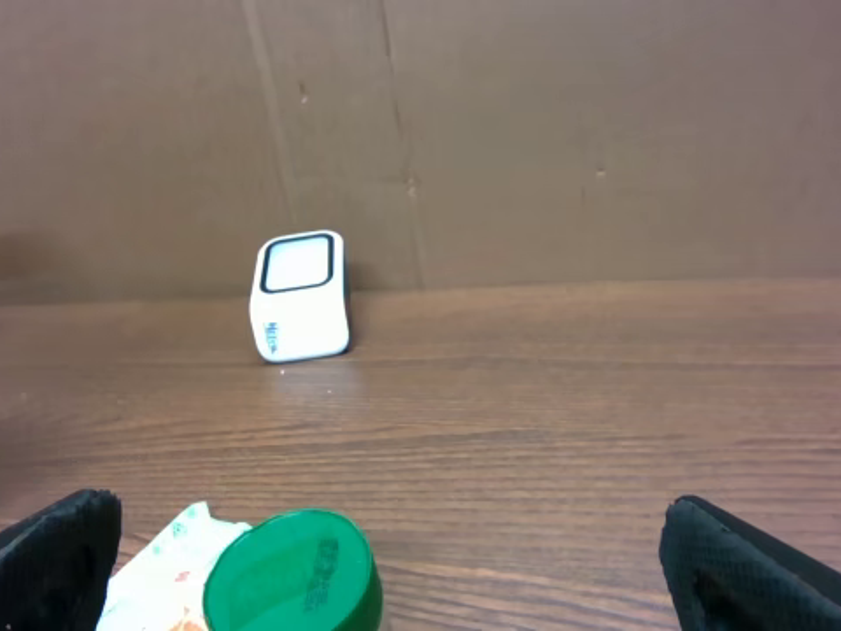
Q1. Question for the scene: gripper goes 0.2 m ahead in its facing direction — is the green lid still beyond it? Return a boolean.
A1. false

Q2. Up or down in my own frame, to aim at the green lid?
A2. down

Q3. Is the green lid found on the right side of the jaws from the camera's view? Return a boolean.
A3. false

